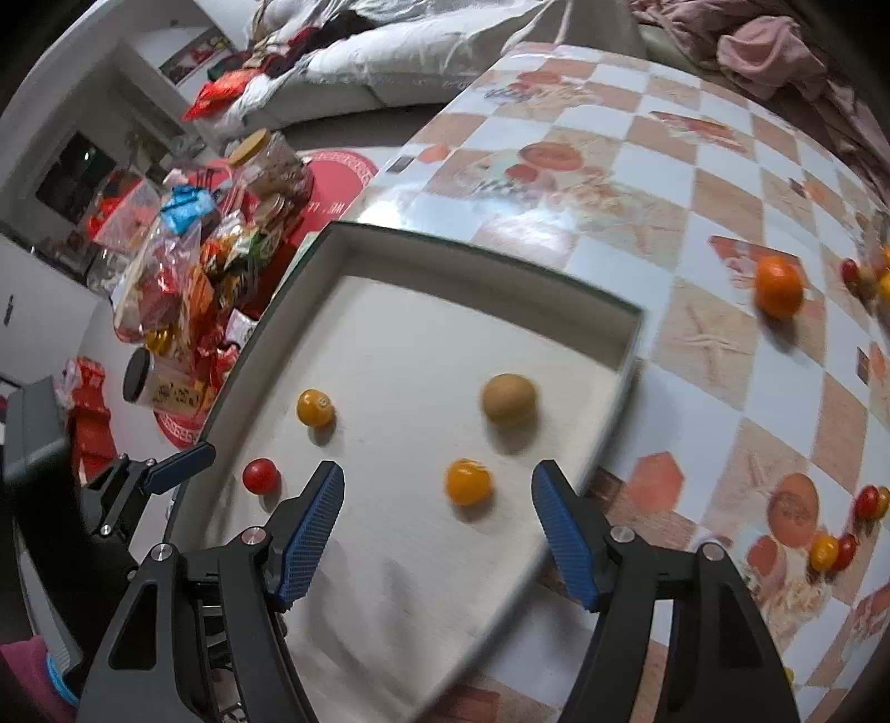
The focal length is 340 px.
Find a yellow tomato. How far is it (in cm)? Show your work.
Position in the image: (469, 481)
Edges: (443, 483), (493, 483)
Span in the image = 493 − 443 = 50 px
Physical span ≈ 2.3 cm
Distance = focal length × physical span / span in the image = 340 × 2.3 / 50 = 15.6 cm
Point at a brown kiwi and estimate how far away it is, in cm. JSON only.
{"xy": [508, 400], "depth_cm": 14.9}
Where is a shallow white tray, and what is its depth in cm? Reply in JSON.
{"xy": [478, 267], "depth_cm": 18.3}
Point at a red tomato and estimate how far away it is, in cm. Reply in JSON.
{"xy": [261, 476], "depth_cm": 18.2}
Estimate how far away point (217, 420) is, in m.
0.20
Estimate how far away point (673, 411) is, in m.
0.14
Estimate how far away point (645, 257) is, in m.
0.17
